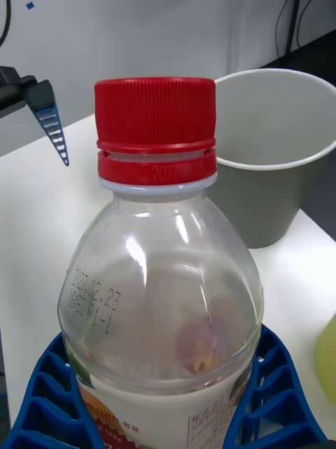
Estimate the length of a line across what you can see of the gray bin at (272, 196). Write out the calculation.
True size ~ 27.9 cm
Edges: (265, 246), (279, 70)
Size in pixels = sqrt((279 - 265)**2 + (246 - 70)**2) = 177 px
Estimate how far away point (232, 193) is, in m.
0.37
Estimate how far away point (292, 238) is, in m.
0.50
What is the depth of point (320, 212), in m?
1.34
